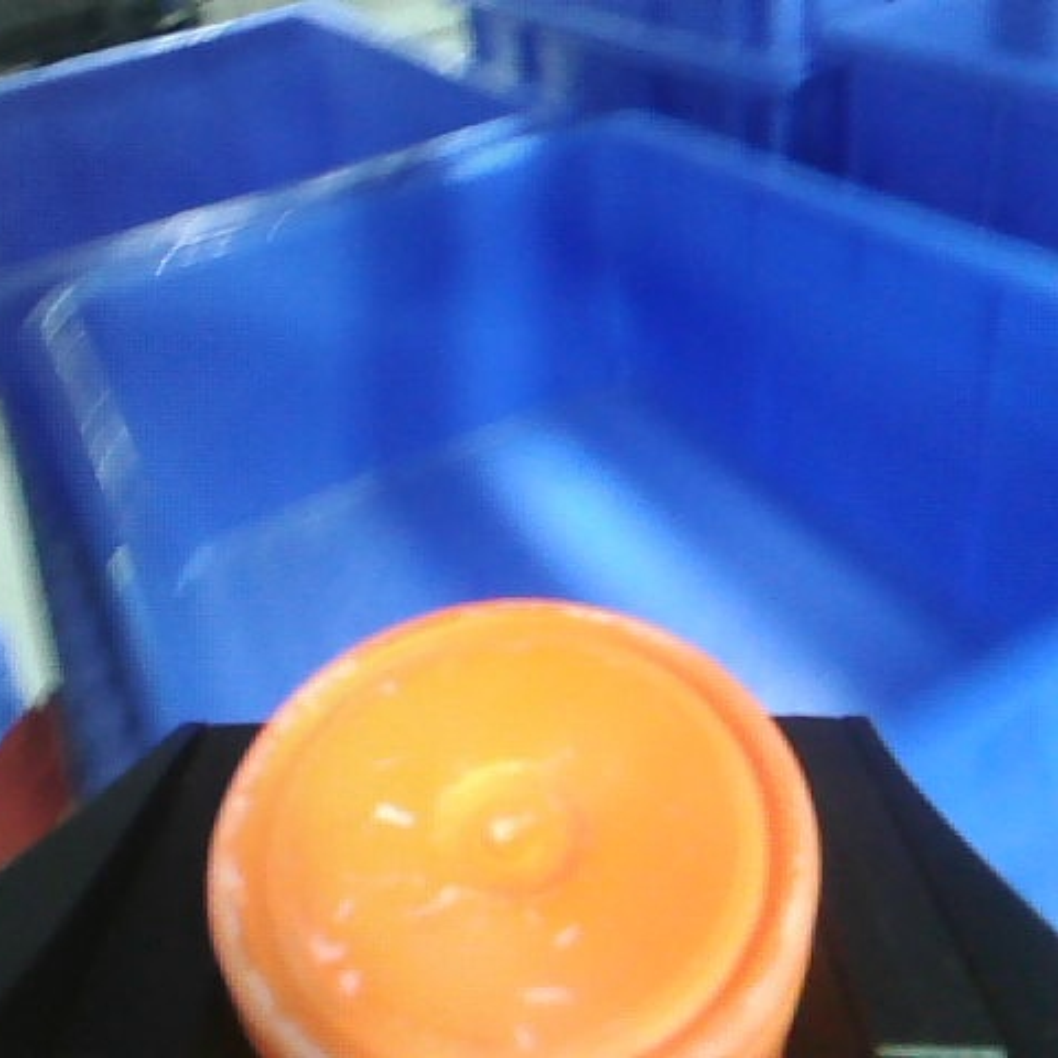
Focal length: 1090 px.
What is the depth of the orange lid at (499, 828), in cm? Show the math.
True size: about 4.7 cm
Edges: (217, 828), (814, 828)
Size in the image = 814 - 217 = 597 px
Depth = focal length * true size / size in the image = 1090 * 4.7 / 597 = 8.6 cm
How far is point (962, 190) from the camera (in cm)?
58.7
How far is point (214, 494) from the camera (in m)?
0.550
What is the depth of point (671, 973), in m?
0.073
